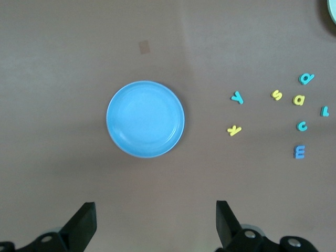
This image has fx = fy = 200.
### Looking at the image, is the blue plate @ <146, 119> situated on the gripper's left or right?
Left

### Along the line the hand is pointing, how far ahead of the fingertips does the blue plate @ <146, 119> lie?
0.377 m

